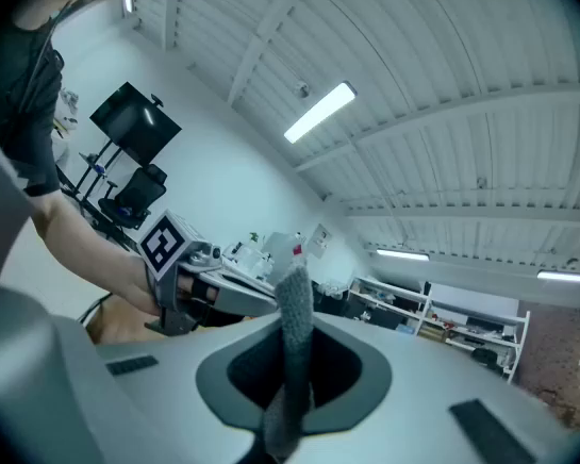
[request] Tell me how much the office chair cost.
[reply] Can't tell from the photo.
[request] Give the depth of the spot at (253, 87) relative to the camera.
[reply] 6.2 ft.
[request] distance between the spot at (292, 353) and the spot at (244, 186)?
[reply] 8.9 ft.
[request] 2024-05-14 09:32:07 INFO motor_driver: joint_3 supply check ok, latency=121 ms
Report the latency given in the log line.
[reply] The logged latency is 121 ms.
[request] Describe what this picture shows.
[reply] A tilted wide-angle view shows a person's arm beside a device with a black-and-white square marker, a fuzzy grey strip in the foreground, and a white room with a screen on a stand, a chair and shelves behind.
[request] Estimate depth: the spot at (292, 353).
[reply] 0.3 ft.
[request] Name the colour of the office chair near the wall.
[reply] The office chair is black.
